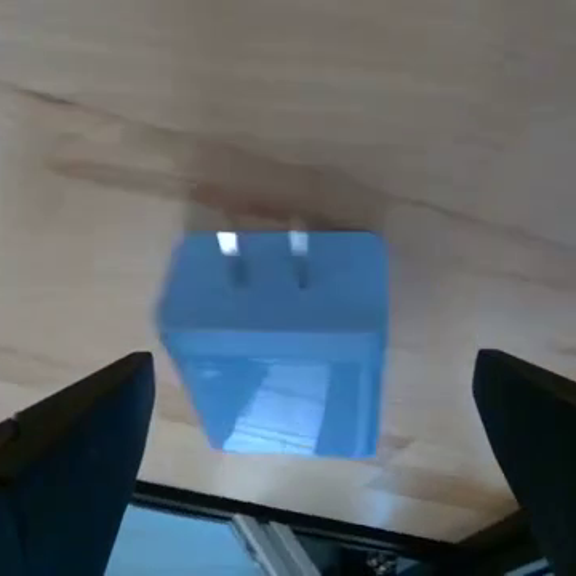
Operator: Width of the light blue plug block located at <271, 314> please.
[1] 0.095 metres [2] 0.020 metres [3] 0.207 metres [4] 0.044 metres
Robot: [4]
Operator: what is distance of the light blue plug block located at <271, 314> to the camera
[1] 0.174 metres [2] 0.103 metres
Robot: [2]
